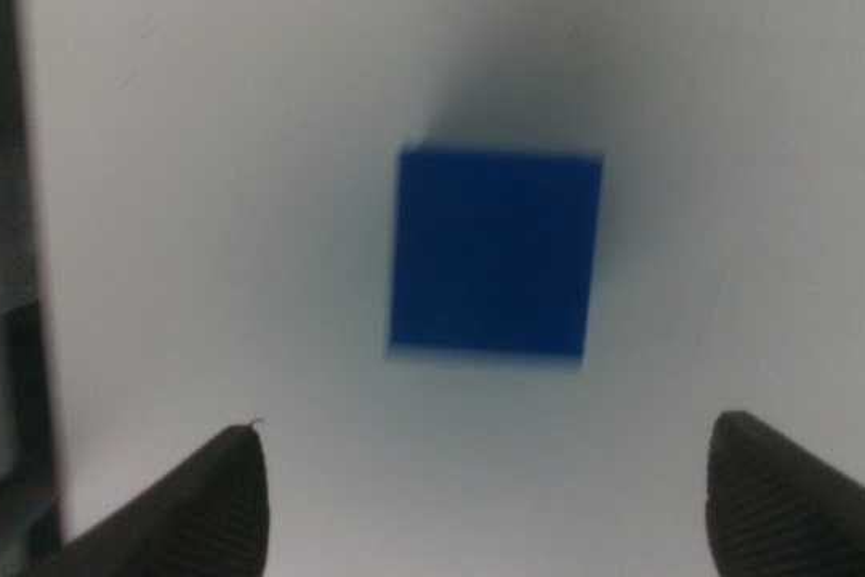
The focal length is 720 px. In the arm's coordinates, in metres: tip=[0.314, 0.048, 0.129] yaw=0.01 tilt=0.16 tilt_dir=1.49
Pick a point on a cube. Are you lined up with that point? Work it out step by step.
Cube: pixel (495, 255)
Where the gripper would land: (474, 367)
Gap right in the image ≈ 0.006 m
Gap up in the image ≈ 0.028 m
Image right, in the arm's axes = (cos(yaw), sin(yaw)) = (cos(0.01), sin(0.01)) = (1.000, 0.010)
Image up, in the arm's axes = (-sin(yaw), cos(yaw)) = (-0.010, 1.000)
Move = gap right × image right + gap up × image up = 0.006 × (1.000, 0.010) + 0.028 × (-0.010, 1.000) = (0.006, 0.028) m
Goal = tip + move = (0.314, 0.048) + (0.006, 0.028) = (0.320, 0.076) m
Distance to move = √(0.006² + 0.028²) = 0.029 m
Lined up (within 0.02 m)? 0.029 ≥ 0.02, so no
